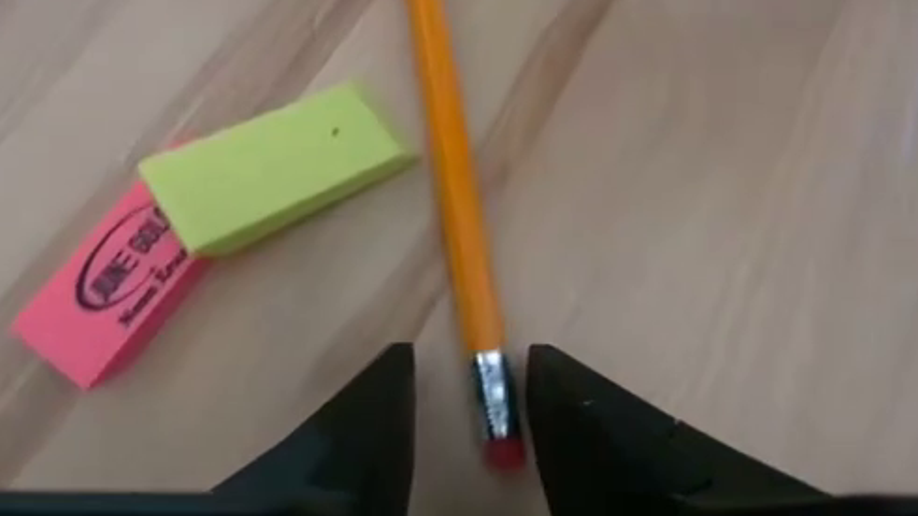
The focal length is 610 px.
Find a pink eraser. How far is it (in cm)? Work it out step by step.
Pixel: (90, 322)
Opposite edges: (75, 255), (158, 328)
Size in pixels = sqrt((158 - 75)^2 + (328 - 255)^2) = 111 px
Real size: about 2.0 cm
Depth = focal length * real size / size in pixels = 610 * 2.0 / 111 = 11.0 cm
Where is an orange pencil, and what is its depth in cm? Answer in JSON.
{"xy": [455, 184], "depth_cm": 11.6}
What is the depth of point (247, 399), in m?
0.107
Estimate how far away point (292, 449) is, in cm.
6.6
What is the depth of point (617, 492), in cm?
6.9
